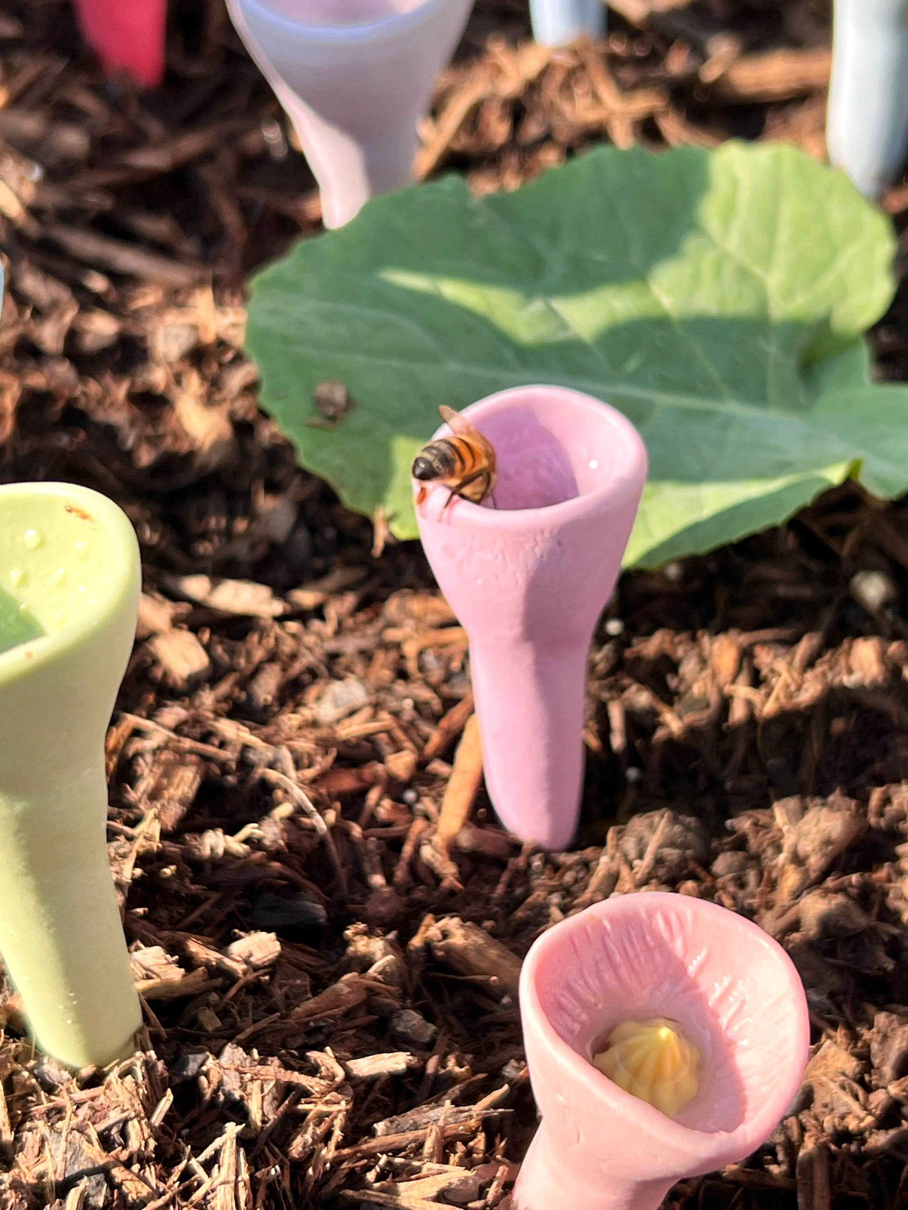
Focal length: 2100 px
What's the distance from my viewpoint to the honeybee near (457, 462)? 7.7 inches.
